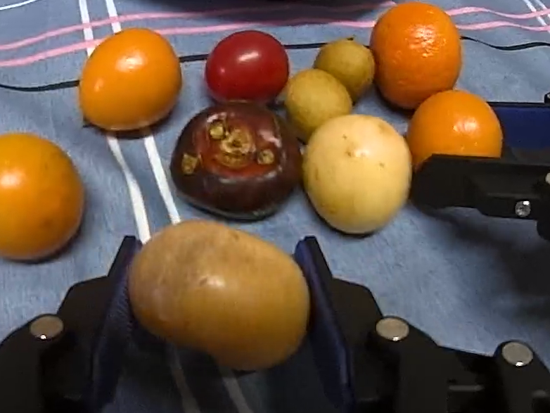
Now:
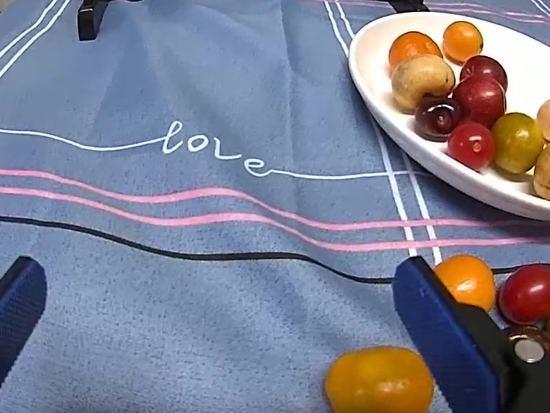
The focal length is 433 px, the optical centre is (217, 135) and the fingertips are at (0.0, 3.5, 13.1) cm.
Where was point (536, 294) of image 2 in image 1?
[248, 64]
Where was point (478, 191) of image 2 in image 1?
out of view
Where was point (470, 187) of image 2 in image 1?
out of view
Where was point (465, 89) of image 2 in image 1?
out of view
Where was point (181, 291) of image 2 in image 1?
out of view
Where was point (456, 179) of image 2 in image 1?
out of view
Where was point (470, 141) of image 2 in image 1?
out of view
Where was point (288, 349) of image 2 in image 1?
out of view
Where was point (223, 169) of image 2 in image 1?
out of view
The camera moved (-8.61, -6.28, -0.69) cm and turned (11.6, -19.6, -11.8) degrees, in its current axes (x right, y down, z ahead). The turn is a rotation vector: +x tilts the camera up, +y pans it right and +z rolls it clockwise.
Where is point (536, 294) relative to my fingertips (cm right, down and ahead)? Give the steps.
Match in image 1: (248, 64)
Lens distortion: too large to triangulate
Depth by eye ≈ 15.2 cm
Right of the camera ≈ 14.9 cm
Down from the camera ≈ 7.5 cm
Offset = (right, down, depth) - fingertips = (14.9, 7.5, 15.2) - (0.0, 3.5, 13.1) = (14.9, 4.0, 2.1) cm
If I closed now, would that point be between the fingertips? no
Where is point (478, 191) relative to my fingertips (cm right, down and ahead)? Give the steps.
Match in image 1: out of view, so can't triangulate
Depth by eye ≈ 19.9 cm
Right of the camera ≈ 13.9 cm
Down from the camera ≈ 3.0 cm
Offset = (right, down, depth) - fingertips = (13.9, 3.0, 19.9) - (0.0, 3.5, 13.1) = (13.9, -0.5, 6.8) cm
If I closed now, would that point be between the fingertips? no
